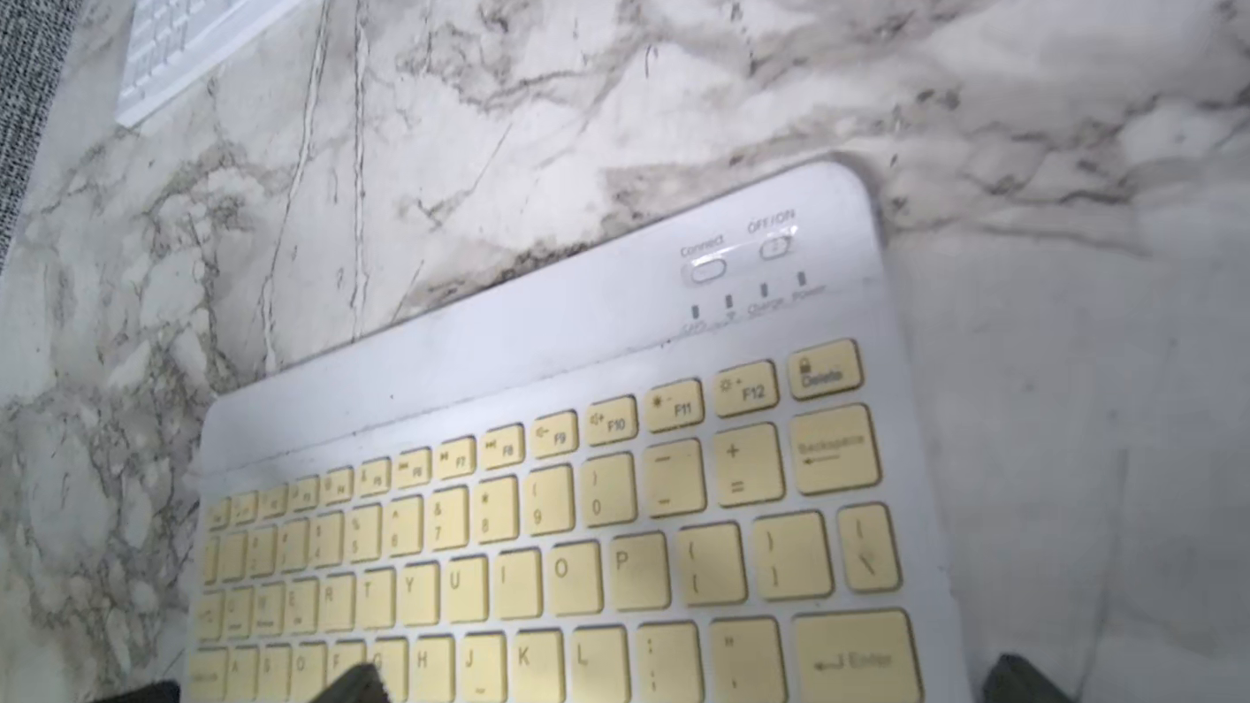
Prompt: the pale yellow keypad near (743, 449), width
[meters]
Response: About 0.014 meters across.

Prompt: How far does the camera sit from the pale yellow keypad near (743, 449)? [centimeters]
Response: The depth is 11.8 centimeters.

